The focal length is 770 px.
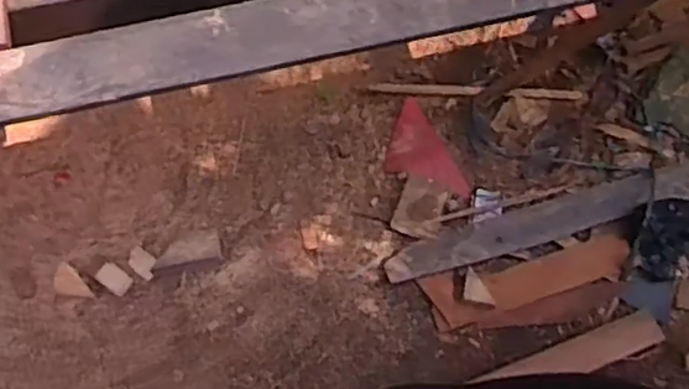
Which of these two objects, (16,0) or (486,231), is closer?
(16,0)

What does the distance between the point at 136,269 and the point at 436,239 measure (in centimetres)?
64.3

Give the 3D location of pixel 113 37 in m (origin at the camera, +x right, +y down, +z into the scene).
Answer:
(-0.282, -0.190, 0.937)

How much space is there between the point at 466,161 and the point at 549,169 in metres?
0.19

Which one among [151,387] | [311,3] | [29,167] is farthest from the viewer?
[29,167]

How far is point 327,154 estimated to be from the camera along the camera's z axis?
1772mm

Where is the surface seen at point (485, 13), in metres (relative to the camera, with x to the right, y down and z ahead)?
(0.185, -0.237, 1.013)

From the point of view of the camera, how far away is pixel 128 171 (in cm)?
176.9

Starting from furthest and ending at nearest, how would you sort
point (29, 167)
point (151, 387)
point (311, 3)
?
1. point (29, 167)
2. point (151, 387)
3. point (311, 3)

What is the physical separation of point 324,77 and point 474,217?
503mm

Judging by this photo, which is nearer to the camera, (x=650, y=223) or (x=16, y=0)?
(x=16, y=0)

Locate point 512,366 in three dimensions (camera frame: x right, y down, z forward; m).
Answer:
(0.355, 0.362, 1.615)

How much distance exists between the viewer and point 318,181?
174.3cm

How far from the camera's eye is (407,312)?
1619 mm

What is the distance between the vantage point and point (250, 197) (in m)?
1.72

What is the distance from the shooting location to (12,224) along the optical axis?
1.69 m

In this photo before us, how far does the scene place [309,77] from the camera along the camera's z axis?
1.86m

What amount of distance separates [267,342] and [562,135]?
2.744 ft

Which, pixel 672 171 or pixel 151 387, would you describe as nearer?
pixel 151 387

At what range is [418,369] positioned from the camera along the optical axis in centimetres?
159.9

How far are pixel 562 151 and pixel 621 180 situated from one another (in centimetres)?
14.8

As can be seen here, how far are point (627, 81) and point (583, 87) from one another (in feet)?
0.34

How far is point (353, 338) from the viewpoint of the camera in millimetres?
1577
